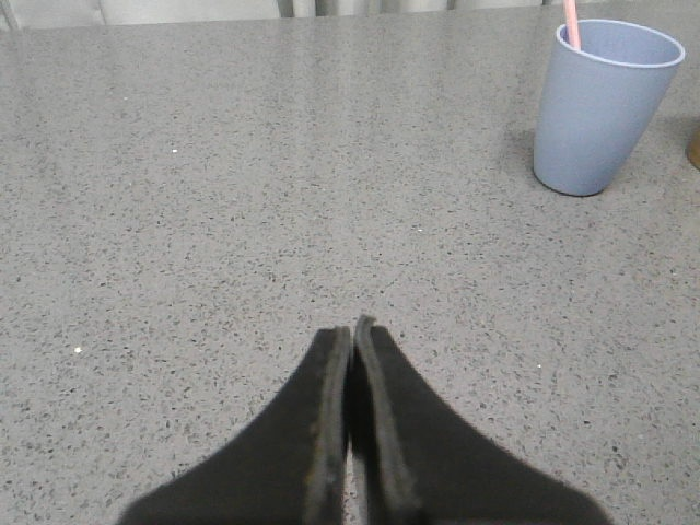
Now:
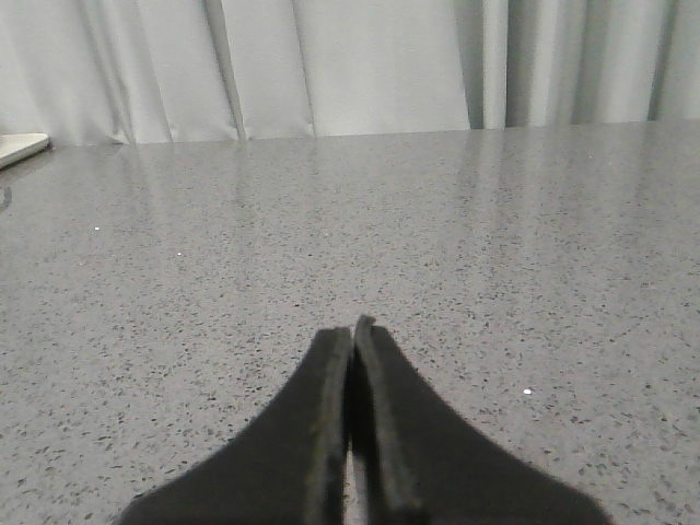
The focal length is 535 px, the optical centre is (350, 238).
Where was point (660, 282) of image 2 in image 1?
[426, 224]
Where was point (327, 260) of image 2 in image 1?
[131, 221]
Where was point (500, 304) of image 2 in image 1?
[297, 262]
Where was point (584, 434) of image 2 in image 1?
hidden
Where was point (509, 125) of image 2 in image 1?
[319, 12]
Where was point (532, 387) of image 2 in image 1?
hidden
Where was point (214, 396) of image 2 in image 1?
[28, 406]
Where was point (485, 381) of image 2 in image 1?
[279, 350]
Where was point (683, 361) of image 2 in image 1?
[430, 307]
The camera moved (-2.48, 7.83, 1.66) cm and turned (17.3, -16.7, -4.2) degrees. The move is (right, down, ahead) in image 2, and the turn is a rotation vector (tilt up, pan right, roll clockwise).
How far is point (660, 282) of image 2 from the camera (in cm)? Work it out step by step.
Match in image 1: (426, 224)
Lens distortion: small
With the camera's turn undone = (426, 224) rotated by (-17.3, 16.7, 4.2) degrees = (600, 410)
Parallax in y = 410 − 282 = 128 px
Pixels from centre = 410 − 238 = 172 px
Depth = (focal length × move down − pixels from centre × move ahead) ÷ parallax = (535 × 7.83 − 172 × 1.66) ÷ 128 = (4189.05 − 285.52) ÷ 128 = 3903.53 ÷ 128 = 30.5 cm
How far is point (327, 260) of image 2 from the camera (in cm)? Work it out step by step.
Match in image 1: (131, 221)
Lens distortion: small
With the camera's turn undone = (131, 221) rotated by (-17.3, 16.7, 4.2) degrees = (291, 372)
Parallax in y = 372 − 260 = 112 px
Pixels from centre = 372 − 238 = 134 px
Depth = (focal length × move down − pixels from centre × move ahead) ÷ parallax = (535 × 7.83 − 134 × 1.66) ÷ 112 = (4189.05 − 222.44) ÷ 112 = 3966.61 ÷ 112 = 35.4 cm
